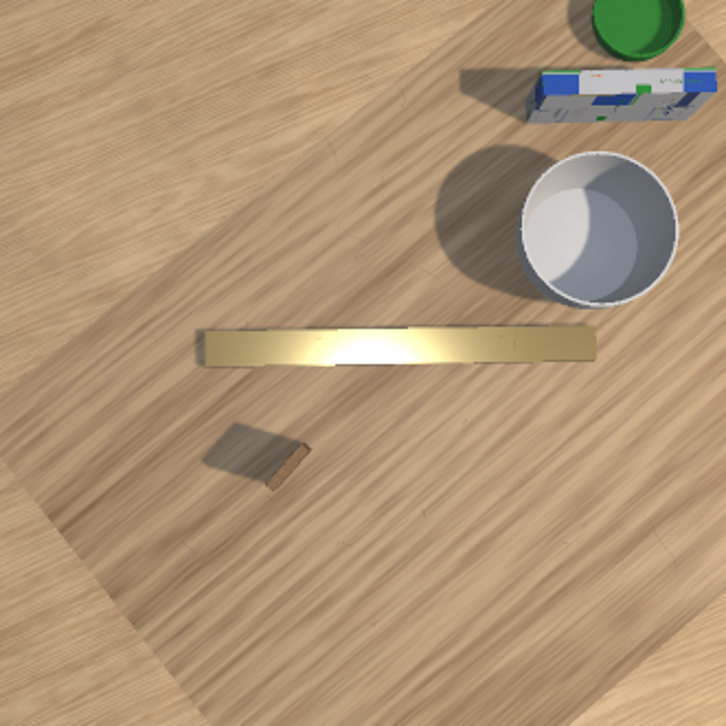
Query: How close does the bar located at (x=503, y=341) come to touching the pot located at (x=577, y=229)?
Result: about 1.4 cm
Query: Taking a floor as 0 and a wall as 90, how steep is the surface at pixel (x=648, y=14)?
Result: about 0°
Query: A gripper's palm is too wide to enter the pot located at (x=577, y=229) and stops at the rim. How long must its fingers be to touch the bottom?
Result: about 5.6 cm
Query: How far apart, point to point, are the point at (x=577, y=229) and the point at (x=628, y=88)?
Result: about 10.3 cm
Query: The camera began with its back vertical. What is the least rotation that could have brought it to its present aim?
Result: about 86°
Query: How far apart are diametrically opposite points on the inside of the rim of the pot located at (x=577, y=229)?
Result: about 10.2 cm
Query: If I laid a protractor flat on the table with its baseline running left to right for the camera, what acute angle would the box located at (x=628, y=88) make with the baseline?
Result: about 1°
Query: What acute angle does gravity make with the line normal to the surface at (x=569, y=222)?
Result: about 0°
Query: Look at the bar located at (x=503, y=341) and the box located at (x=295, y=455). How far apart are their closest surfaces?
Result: about 5.6 cm
